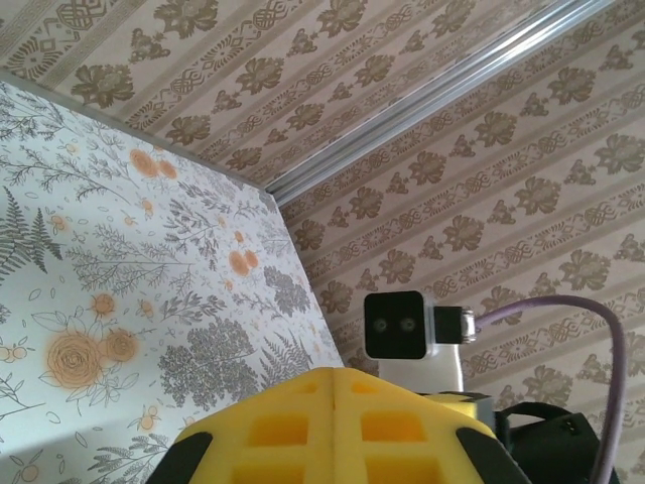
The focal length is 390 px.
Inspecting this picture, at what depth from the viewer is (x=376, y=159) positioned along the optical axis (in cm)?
78.3

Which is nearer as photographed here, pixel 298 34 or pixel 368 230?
pixel 298 34

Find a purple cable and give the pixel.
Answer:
(617, 359)

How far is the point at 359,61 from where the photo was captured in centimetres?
59.8

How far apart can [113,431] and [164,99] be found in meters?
0.398

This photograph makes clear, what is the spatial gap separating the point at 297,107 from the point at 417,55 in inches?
8.50

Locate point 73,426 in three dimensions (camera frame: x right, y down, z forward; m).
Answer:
(-0.177, 0.128, 0.272)

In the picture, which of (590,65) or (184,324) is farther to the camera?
(590,65)

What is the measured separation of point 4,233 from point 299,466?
1.114 feet

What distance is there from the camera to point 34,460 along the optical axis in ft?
0.802

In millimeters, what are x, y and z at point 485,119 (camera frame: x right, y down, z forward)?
(289, -223, 708)

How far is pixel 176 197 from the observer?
0.510 metres

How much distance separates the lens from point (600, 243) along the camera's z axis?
61.7 cm

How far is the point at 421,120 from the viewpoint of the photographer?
753 millimetres

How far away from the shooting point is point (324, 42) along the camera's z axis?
53.7 centimetres

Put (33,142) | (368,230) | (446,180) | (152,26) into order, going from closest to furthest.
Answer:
(33,142) < (152,26) < (446,180) < (368,230)

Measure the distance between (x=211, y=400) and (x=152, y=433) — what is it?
0.077 meters

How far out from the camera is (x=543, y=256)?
0.646m
